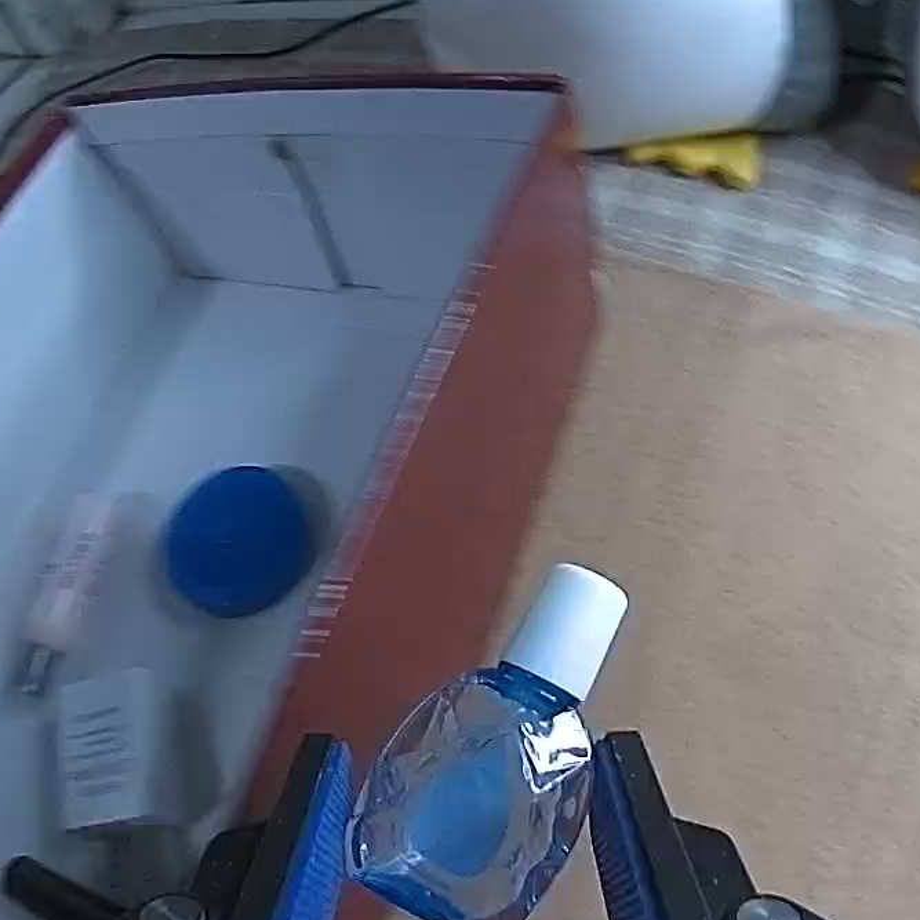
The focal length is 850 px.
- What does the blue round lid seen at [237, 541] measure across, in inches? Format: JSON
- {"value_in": 1.9}
